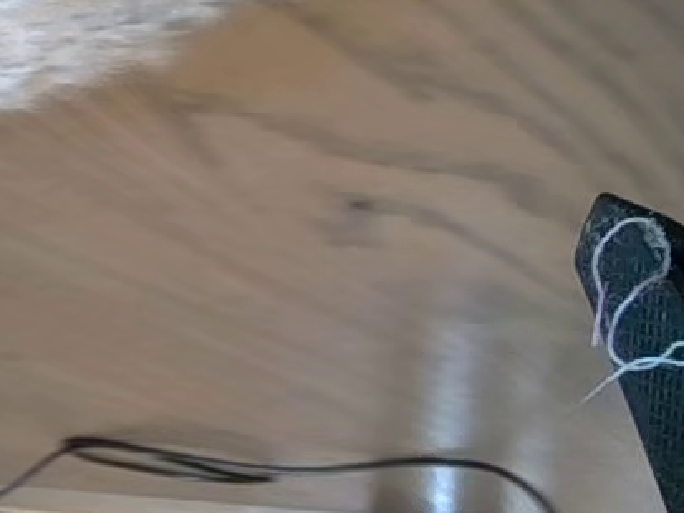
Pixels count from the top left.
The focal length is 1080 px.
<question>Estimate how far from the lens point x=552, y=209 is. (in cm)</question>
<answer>32.8 cm.</answer>
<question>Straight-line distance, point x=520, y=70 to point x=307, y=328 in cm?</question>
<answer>25.1 cm.</answer>
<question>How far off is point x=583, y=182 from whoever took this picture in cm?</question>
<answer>30.8 cm.</answer>
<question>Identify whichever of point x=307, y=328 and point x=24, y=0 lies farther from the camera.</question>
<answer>Point x=307, y=328.</answer>
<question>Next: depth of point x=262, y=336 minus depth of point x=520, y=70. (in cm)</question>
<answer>25.3 cm.</answer>
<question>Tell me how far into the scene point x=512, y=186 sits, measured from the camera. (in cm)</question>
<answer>31.2 cm.</answer>
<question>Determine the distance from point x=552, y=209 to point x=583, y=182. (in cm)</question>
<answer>2.1 cm.</answer>
